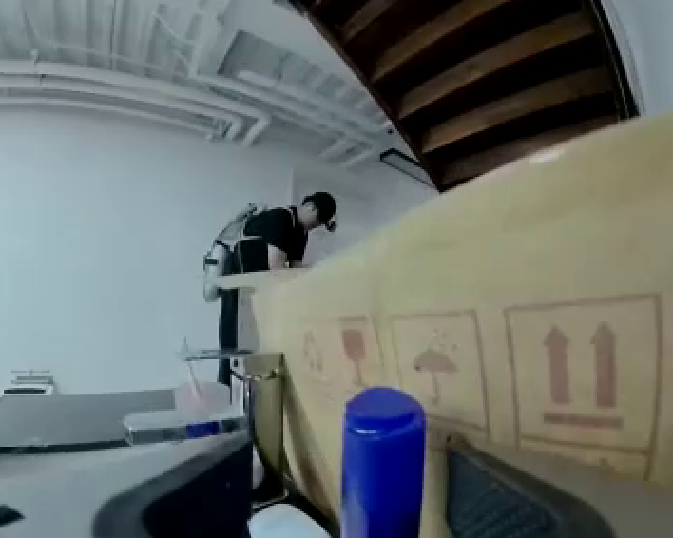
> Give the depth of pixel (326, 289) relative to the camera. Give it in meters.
approx. 0.194 meters
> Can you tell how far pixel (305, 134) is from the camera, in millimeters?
approx. 2867 millimeters
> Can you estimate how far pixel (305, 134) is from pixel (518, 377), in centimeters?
approx. 315.5 centimeters
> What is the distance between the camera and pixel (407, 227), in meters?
approx. 0.129 meters
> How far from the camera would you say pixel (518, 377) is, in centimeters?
approx. 8.9 centimeters
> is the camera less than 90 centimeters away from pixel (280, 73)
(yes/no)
no
